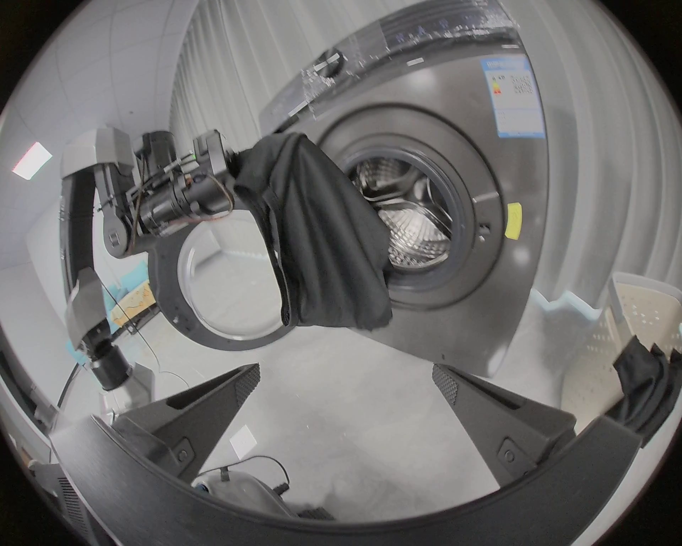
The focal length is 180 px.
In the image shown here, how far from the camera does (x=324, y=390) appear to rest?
0.59 meters

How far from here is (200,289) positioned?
36.6 cm

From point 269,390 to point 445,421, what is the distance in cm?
63.8

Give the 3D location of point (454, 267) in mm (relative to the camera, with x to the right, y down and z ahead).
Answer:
(223, -11, 331)

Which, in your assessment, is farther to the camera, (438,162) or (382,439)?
(382,439)

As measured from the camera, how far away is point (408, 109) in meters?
0.22

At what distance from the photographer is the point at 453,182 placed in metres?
0.25

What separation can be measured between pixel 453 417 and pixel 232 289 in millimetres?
694

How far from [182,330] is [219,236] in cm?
25.6

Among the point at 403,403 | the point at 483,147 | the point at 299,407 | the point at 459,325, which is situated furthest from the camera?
the point at 299,407

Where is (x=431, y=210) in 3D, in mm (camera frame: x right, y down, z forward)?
(303, -212, 574)

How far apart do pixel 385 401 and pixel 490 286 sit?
1.490ft

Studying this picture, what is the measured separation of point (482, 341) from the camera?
364mm

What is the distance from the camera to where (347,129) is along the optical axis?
300mm

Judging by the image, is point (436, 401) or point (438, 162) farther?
point (436, 401)

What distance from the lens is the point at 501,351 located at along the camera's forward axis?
1.112 ft

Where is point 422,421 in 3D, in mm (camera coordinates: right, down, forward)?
(227, 421, 410)

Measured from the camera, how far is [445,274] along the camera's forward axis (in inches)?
13.90

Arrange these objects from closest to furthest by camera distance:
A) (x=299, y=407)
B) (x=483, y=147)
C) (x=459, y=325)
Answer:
(x=483, y=147) → (x=459, y=325) → (x=299, y=407)

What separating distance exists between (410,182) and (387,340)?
54.9cm

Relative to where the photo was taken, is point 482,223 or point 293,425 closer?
point 482,223

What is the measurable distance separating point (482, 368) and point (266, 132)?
34.86 inches

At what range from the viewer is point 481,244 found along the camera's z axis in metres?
0.27
